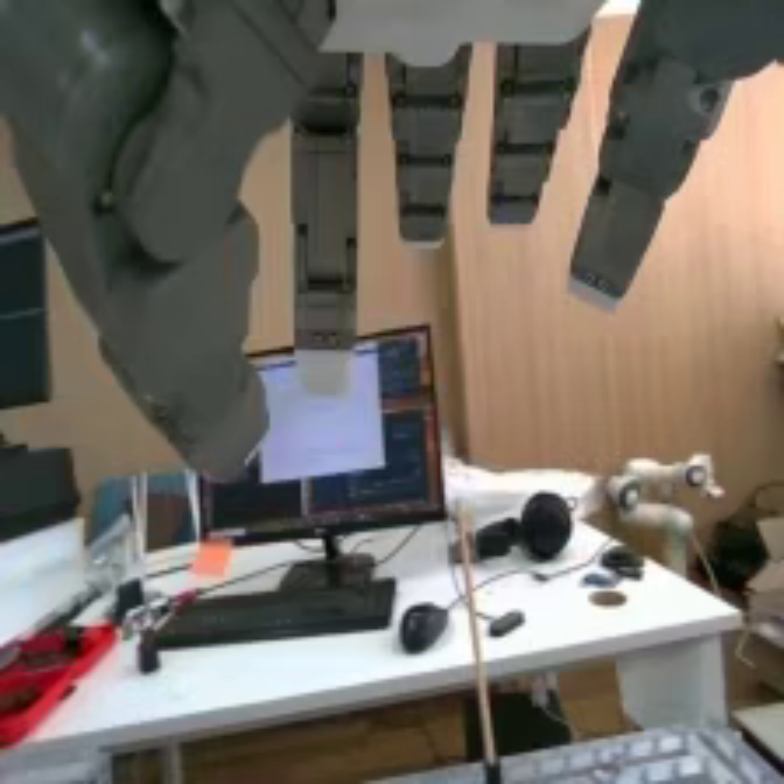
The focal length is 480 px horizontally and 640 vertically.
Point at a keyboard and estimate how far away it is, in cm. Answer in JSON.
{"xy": [348, 607], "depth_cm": 84.4}
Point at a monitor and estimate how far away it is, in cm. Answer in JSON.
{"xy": [407, 488], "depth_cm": 101.0}
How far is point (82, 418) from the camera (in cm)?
249.3
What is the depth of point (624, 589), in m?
0.809
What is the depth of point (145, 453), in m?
2.525
